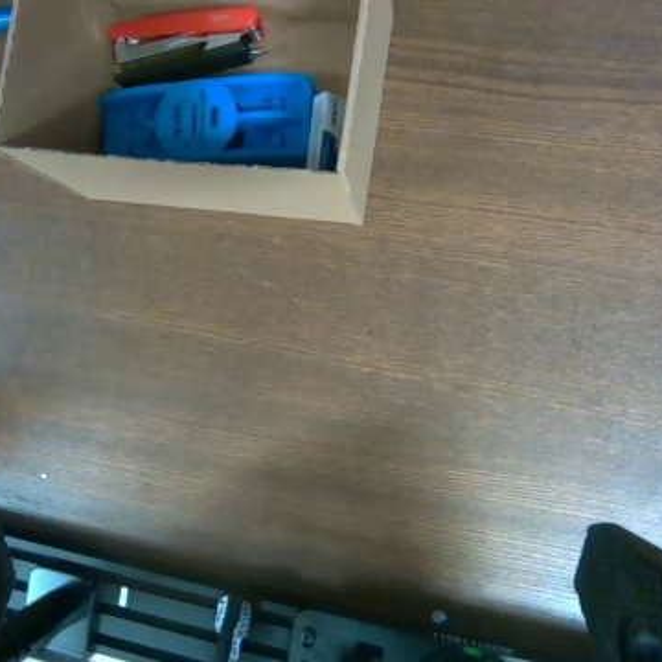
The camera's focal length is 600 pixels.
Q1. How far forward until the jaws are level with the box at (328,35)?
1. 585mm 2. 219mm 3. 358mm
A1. 3

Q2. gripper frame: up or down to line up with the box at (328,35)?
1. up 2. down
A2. 1

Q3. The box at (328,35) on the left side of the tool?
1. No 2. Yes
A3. 1

